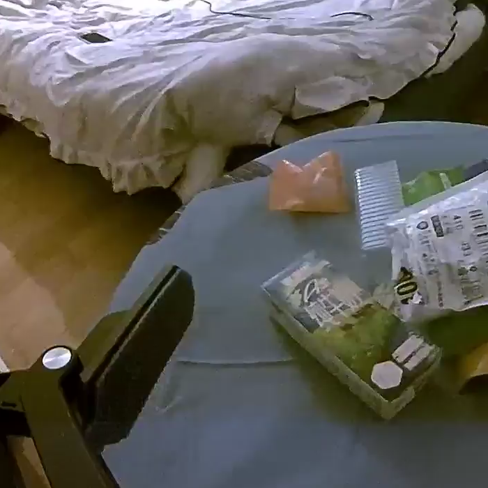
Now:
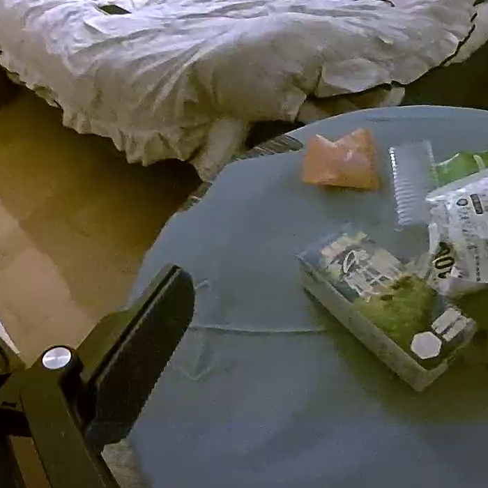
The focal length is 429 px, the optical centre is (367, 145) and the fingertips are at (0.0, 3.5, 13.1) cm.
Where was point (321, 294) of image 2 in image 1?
[286, 323]
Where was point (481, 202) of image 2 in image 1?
[442, 224]
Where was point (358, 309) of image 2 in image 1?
[319, 339]
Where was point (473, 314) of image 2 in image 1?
[437, 341]
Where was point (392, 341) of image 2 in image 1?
[352, 371]
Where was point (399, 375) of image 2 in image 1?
[367, 404]
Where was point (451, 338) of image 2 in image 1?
[413, 367]
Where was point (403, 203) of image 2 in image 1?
[369, 227]
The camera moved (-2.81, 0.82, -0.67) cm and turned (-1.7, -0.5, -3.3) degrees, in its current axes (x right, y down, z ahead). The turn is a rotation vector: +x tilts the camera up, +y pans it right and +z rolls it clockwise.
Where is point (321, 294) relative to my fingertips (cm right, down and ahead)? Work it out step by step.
In image 1: (286, 323)
Lens distortion: too large to triangulate
Estimated depth: about 28.4 cm
Right of the camera: about -3.2 cm
Down from the camera: about 10.3 cm
Offset = (right, down, depth) - fingertips = (-3.2, 10.3, 28.4) - (0.0, 3.5, 13.1) = (-3.2, 6.8, 15.3) cm
Between the fingers? no
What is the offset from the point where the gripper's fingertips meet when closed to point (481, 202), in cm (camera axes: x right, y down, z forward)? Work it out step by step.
In image 1: (442, 224)
Lens distortion: small
Corrected for the turn = (442, 224) rotated by (1.7, 0.5, 3.3) degrees = (441, 215)
Parallax in x = 441 - 481 = -40 px
Pixels from centre = 441 - 367 = 74 px
Depth = (focal length * move right - pixels from centre * move ahead) / parallax = (429 * (-2.81) - 74 * (-0.67)) / (-40) = (-1205.49 - (-49.58)) / (-40) = -1155.91 / (-40) = 28.9 cm
Right of the camera: about 7.9 cm
Down from the camera: about 3.9 cm
Offset = (right, down, depth) - fingertips = (7.9, 3.9, 28.9) - (0.0, 3.5, 13.1) = (7.9, 0.4, 15.8) cm
Between the fingers? no
